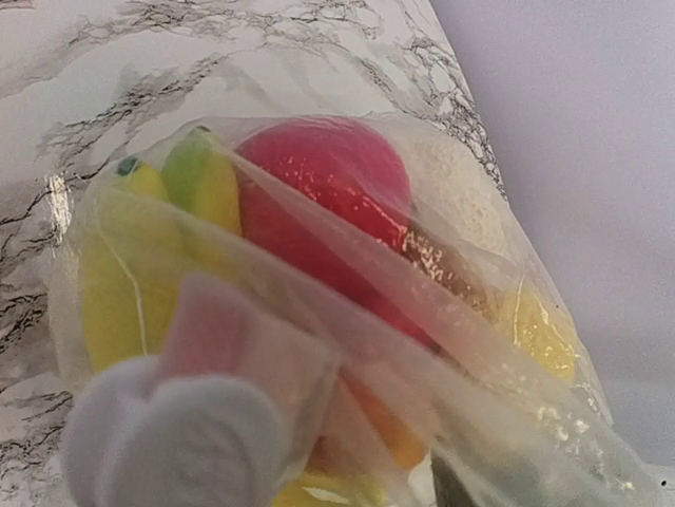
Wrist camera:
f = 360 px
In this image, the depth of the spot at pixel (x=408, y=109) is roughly 32 centimetres.
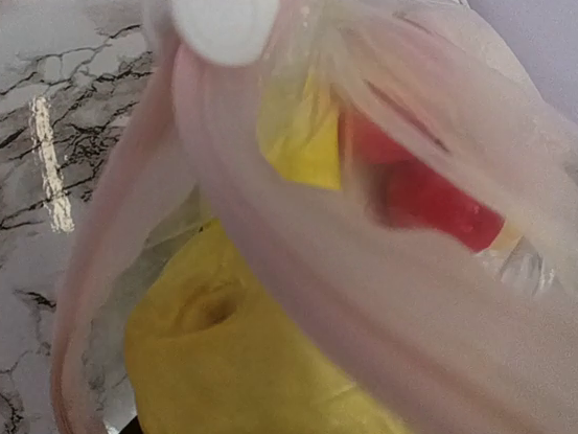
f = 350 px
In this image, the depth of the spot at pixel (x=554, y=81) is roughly 40 centimetres.
